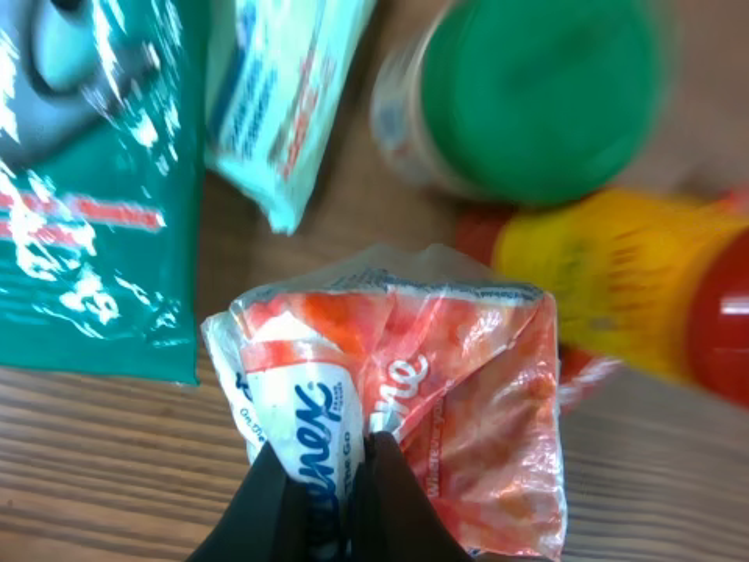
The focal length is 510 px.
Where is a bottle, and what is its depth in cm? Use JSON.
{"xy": [520, 94], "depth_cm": 13.5}
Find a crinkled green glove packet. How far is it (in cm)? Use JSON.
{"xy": [16, 103], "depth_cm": 15.5}
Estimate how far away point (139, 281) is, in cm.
16.7
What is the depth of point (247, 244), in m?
0.21
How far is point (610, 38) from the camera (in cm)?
13.6
